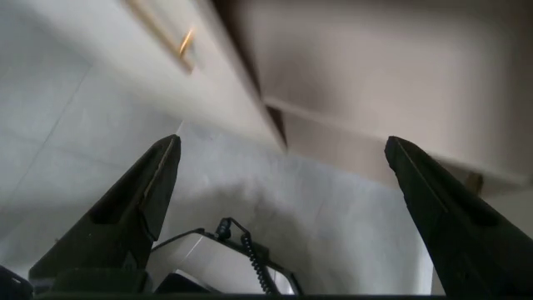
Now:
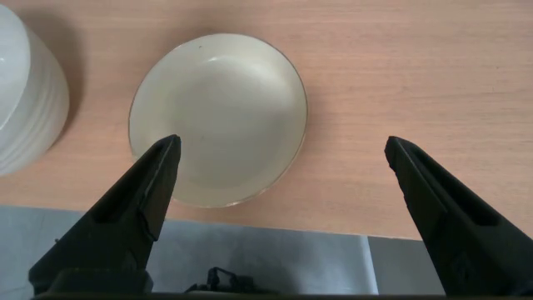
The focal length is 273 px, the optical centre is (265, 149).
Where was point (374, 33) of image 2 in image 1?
out of view
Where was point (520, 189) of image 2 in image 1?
out of view
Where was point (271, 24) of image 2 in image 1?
out of view
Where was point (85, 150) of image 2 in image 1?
out of view
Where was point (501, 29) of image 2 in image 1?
out of view
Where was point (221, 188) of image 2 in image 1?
out of view
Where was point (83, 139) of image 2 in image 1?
out of view
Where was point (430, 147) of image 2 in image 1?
out of view
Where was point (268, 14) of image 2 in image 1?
out of view
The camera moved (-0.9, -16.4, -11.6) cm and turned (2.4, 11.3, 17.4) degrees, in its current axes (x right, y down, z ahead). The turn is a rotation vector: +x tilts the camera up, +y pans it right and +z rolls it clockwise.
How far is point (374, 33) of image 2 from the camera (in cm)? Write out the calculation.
In image 1: out of view, so can't triangulate
Depth by eye ≈ 23.9 cm
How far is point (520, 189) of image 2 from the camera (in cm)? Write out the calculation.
In image 1: out of view, so can't triangulate
Depth by eye ≈ 18.7 cm
